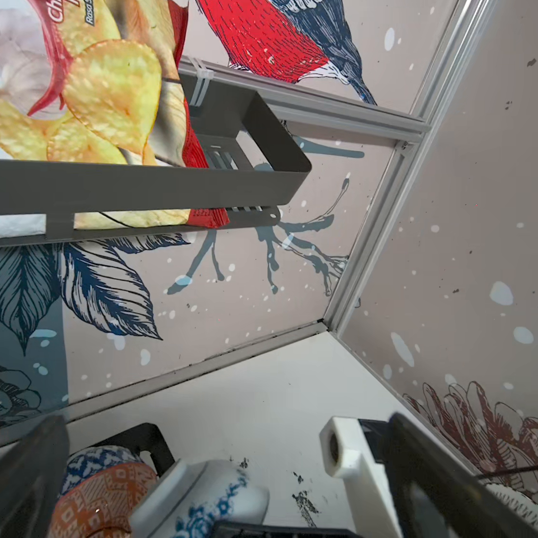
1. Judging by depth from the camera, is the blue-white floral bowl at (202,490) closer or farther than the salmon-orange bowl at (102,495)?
closer
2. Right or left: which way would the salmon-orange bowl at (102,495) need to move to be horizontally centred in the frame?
right
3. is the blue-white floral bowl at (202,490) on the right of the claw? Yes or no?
No.
